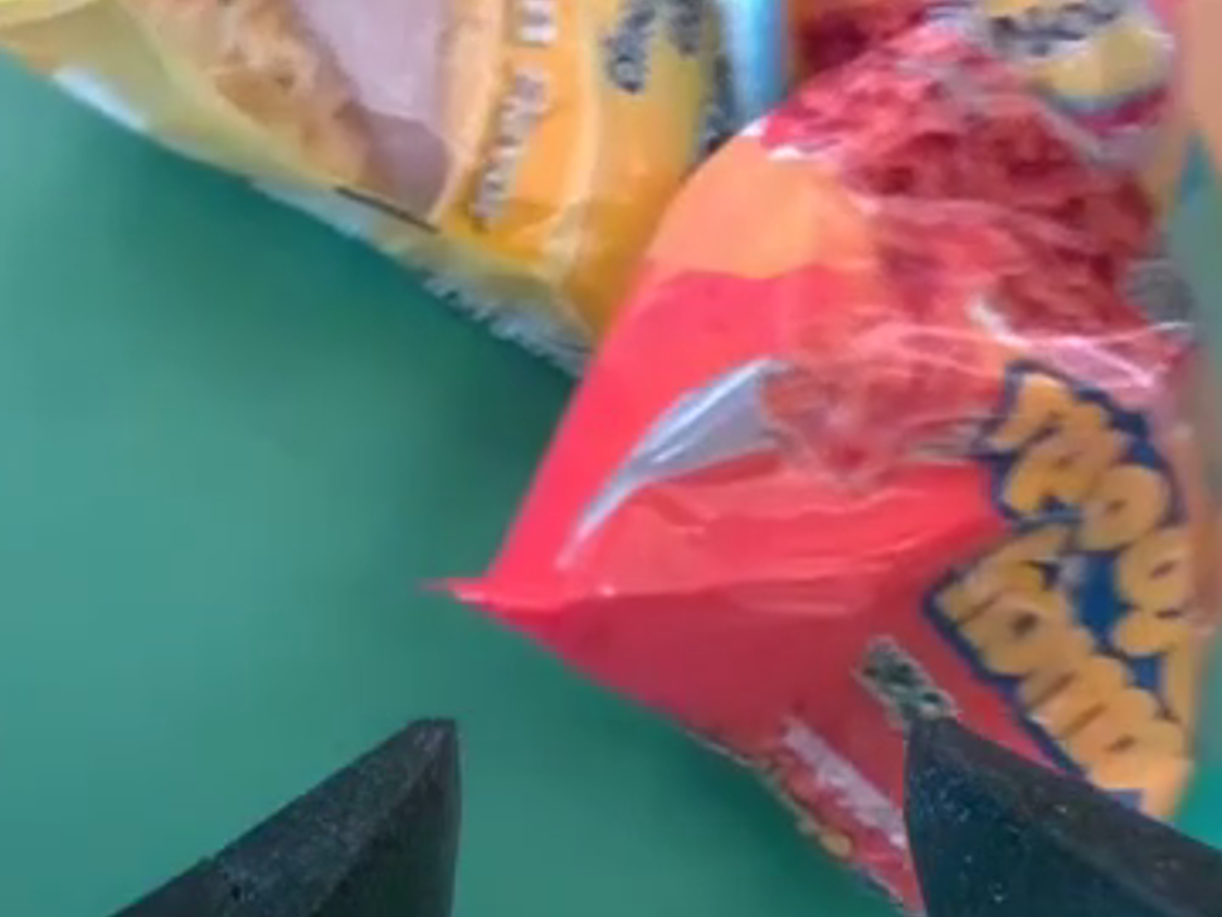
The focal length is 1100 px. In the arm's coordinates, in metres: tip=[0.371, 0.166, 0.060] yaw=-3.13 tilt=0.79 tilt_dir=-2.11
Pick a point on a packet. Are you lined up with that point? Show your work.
Packet: at (918, 494)
Where the gripper would land if lowered straight down: (464, 814)
Offset right in the picture ≈ 0.038 m
Offset up in the picture ≈ 0.038 m
Picture right, in the arm's axes = (cos(yaw), sin(yaw)) = (cos(-3.13), sin(-3.13)) = (-1.000, -0.012)
Picture up, in the arm's axes = (-sin(yaw), cos(yaw)) = (0.012, -1.000)
Move = offset right · picture right + offset up · picture up = 0.038 · (-1.000, -0.012) + 0.038 · (0.012, -1.000) = (-0.038, -0.038) m
Target = tip + move = (0.371, 0.166) + (-0.038, -0.038) = (0.333, 0.128) m
Distance to move = √((-0.038)² + (-0.038)²) = 0.054 m
Lined up (within 0.02 m)? 0.054 ≥ 0.02, so no
